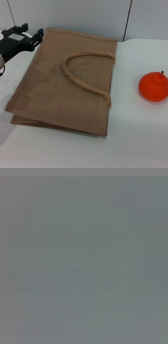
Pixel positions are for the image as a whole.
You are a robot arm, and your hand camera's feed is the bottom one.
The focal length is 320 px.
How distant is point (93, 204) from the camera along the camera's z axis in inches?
13.66

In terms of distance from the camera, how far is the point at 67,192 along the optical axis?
0.344 meters

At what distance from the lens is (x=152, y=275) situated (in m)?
0.364

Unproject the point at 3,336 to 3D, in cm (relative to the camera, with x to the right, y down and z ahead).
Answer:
(-9.5, 9.1, 37.6)

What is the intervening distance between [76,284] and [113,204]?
98 mm

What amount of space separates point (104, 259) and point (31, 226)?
0.292 feet

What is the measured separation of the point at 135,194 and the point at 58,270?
4.67 inches

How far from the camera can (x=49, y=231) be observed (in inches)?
13.85

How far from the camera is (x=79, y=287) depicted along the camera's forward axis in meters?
0.365

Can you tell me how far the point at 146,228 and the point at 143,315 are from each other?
0.331 feet

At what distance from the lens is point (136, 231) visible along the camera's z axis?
353mm

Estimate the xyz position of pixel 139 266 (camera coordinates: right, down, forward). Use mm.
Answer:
(62, 7, 361)

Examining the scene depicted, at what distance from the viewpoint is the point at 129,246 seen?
14.04 inches

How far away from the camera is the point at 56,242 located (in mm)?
354
